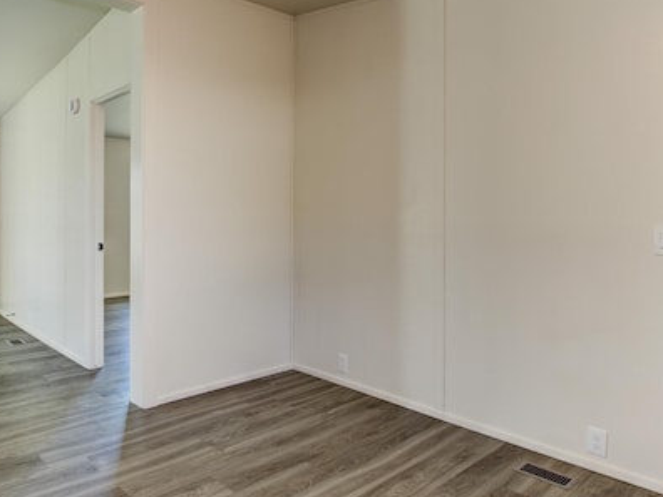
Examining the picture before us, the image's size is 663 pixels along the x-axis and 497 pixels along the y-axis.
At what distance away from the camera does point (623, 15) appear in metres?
2.71

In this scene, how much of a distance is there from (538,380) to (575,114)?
1369 millimetres

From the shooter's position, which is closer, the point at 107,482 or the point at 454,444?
the point at 107,482

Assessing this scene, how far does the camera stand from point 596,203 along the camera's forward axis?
9.32ft

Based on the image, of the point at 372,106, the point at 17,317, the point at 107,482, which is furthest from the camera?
the point at 17,317

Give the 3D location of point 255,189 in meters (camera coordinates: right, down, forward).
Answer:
(-0.55, -0.42, 3.82)

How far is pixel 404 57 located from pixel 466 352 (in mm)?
1799

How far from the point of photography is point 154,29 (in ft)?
10.2

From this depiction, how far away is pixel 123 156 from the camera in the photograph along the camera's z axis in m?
7.23

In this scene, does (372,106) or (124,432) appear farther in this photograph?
(372,106)

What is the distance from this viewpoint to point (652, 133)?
8.78 feet

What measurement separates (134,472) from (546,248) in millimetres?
2318

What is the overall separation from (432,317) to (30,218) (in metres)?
3.94

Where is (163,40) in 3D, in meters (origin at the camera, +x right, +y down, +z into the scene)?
(-1.03, -1.28, 3.17)

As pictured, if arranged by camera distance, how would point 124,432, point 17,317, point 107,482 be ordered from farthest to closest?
point 17,317, point 124,432, point 107,482

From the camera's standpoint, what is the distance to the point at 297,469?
2681mm

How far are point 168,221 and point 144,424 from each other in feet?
3.90

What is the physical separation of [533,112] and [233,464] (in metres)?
2.34

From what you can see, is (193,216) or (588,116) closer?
(588,116)

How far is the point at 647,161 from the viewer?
2696 mm

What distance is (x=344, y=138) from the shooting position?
3.75m

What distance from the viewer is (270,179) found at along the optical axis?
12.8ft

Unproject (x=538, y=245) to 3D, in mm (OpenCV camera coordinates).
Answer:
(1052, -28, 3020)
